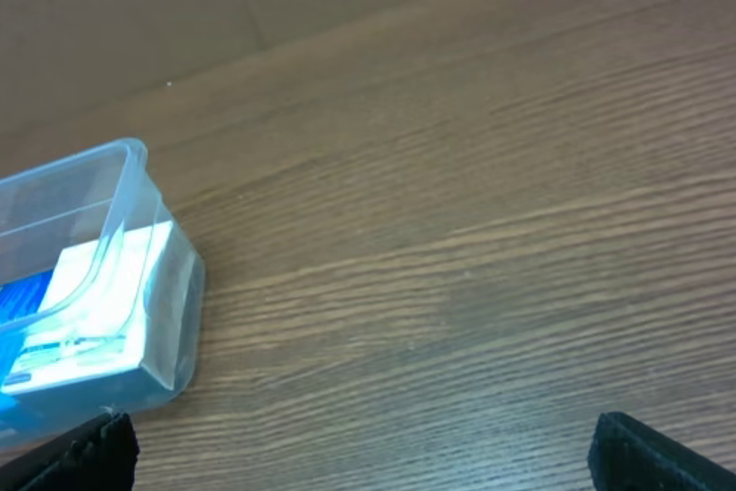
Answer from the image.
[INFO] sideways move to the white box at (95, 320): Left: 0.146 metres
[INFO] the white box at (95, 320) distance from viewpoint: 0.265 metres
